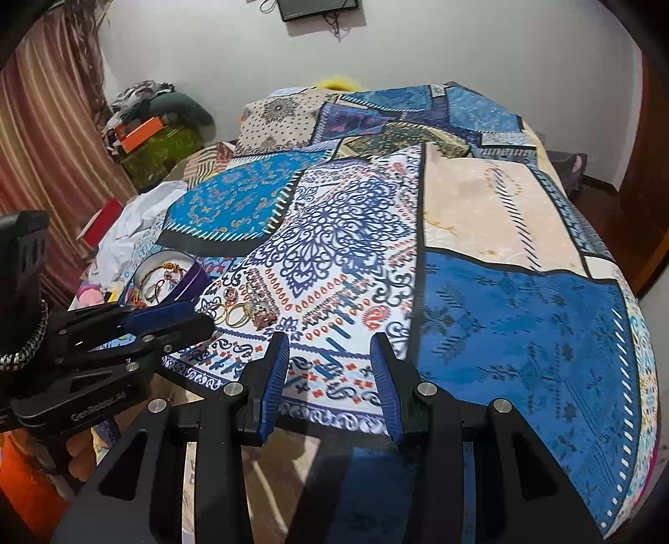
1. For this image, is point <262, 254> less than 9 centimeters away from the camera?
nope
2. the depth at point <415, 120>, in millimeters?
Approximately 524 millimeters.
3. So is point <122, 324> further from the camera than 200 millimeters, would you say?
nope
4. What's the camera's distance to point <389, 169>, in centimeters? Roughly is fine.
Looks like 23 centimeters.
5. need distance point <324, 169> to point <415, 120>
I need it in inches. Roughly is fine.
Best guess: 15 inches.
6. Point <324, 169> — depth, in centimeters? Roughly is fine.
Estimated at 32 centimeters.
